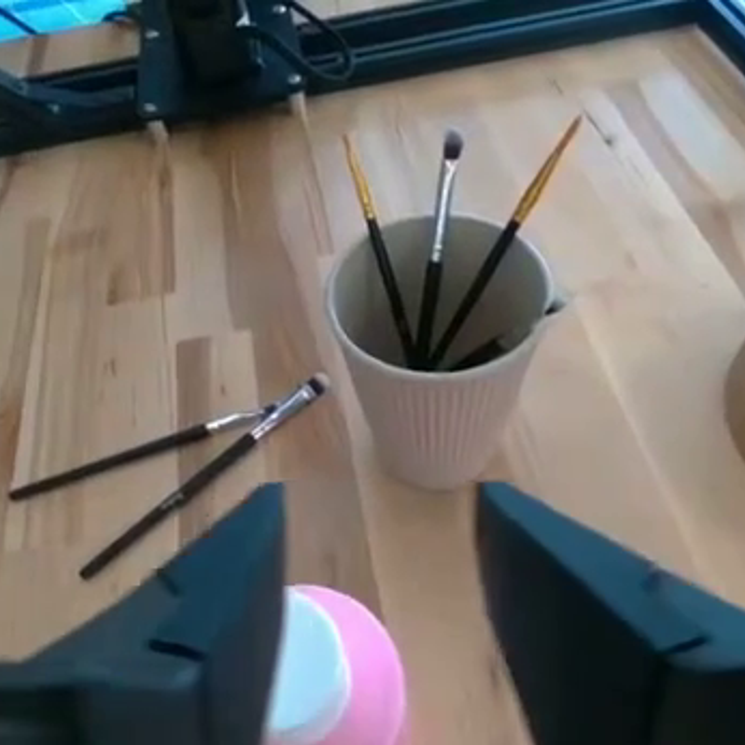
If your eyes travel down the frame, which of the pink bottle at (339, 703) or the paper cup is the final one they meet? the pink bottle
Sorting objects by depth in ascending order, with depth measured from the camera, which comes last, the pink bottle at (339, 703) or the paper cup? the paper cup
